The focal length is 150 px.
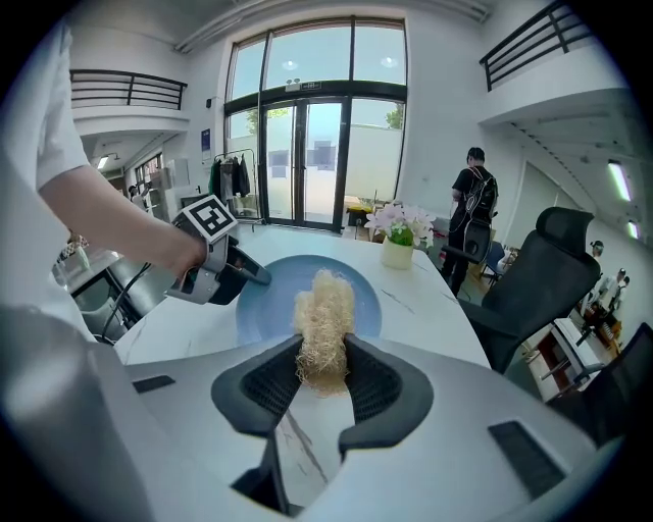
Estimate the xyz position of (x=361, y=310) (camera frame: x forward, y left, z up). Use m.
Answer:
(0.281, -0.072, -0.099)

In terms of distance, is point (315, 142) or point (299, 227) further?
point (299, 227)

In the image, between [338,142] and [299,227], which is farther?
[299,227]

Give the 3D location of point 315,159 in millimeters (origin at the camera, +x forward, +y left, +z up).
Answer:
(2445, 145, 1751)

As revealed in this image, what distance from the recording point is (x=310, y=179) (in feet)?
8.64

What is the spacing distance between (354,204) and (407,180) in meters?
0.94

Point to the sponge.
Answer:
[323,321]

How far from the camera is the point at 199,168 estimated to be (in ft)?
8.58

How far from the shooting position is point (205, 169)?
8.550 feet

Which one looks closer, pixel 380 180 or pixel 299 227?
pixel 380 180

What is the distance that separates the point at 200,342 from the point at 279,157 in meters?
3.18

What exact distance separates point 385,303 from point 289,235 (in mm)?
481

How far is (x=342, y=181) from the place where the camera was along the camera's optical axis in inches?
98.25

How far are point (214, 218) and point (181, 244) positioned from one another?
0.06m

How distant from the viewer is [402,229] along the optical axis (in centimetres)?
37.8

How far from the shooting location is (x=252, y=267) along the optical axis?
10.11 inches

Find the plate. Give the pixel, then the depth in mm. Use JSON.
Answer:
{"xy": [268, 299], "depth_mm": 282}

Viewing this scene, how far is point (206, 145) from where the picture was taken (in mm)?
2342

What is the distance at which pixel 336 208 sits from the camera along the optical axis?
2725mm
